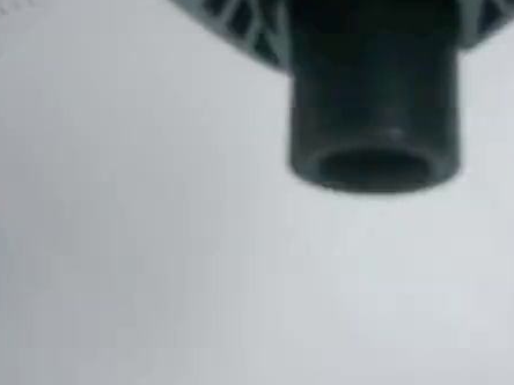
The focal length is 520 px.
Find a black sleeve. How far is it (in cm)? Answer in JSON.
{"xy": [374, 98], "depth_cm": 7.0}
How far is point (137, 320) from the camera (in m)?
0.22
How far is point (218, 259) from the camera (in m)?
0.22
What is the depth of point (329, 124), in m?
0.07
